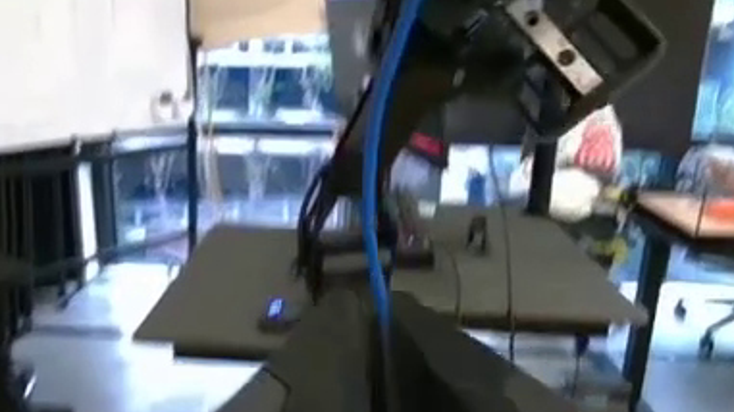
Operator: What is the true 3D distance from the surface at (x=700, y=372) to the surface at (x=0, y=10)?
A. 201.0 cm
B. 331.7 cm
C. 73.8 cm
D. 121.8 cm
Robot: B.
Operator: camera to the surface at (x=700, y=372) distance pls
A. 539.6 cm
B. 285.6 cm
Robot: B.
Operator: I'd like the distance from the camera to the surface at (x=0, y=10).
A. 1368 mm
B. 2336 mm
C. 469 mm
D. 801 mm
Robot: B.
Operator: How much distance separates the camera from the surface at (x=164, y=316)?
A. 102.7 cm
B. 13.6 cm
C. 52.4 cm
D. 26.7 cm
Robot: A.
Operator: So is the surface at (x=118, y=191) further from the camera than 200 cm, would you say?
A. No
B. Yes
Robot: B.
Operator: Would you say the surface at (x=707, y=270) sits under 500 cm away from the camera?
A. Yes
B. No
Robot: A.
